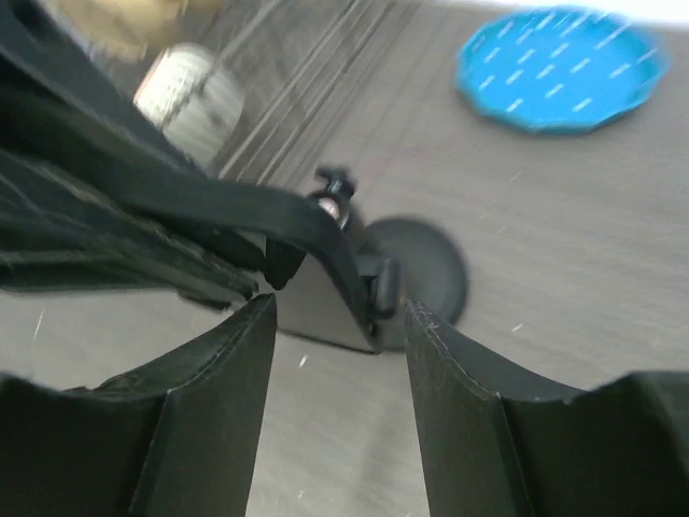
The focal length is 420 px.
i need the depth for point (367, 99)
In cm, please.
49.4 centimeters

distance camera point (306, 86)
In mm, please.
525 millimeters

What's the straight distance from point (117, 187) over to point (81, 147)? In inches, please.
0.5 inches

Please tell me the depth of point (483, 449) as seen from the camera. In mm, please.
64 millimeters

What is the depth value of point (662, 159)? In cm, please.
37.9 centimeters

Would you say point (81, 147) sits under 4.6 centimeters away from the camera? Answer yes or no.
no

